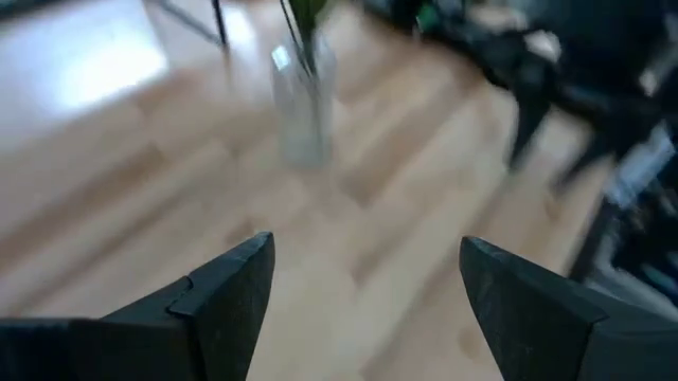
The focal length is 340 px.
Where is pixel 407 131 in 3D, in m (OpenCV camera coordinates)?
(0.080, -0.076, 0.419)

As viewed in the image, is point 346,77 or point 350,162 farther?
point 346,77

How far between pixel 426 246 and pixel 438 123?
176 millimetres

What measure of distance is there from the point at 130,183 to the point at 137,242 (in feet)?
0.23

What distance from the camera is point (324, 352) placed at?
0.889 feet

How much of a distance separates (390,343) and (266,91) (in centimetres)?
32.6

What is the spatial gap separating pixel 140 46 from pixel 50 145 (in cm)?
18.6

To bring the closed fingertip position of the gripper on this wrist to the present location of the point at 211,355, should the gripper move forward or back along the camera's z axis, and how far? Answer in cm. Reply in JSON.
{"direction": "back", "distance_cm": 4.3}

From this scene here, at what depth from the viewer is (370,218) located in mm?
346

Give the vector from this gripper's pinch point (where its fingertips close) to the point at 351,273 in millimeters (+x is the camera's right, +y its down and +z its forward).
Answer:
(-1, 53, 201)

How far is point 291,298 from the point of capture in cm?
29.3

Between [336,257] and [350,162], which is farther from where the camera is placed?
[350,162]

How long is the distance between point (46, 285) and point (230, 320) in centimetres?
30.5

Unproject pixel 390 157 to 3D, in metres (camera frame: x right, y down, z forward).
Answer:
(0.056, -0.042, 0.393)

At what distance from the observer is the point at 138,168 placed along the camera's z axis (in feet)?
1.15

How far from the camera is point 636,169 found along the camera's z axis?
381 mm

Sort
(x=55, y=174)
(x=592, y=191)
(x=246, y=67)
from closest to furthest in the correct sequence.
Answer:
(x=55, y=174) < (x=592, y=191) < (x=246, y=67)

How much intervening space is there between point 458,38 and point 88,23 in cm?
53.0

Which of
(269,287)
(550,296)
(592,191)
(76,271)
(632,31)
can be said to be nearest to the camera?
(550,296)

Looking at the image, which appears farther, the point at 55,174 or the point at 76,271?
the point at 55,174

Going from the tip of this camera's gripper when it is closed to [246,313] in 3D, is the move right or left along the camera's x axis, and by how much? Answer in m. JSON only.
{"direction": "left", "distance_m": 0.033}

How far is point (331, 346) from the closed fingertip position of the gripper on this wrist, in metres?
0.20

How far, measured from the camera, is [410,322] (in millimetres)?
291

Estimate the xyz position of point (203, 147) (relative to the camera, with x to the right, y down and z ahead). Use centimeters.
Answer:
(-15.1, -5.1, 37.5)

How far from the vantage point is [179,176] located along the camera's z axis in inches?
13.85

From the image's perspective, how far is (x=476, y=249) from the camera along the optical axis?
97 mm

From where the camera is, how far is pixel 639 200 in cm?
38.5
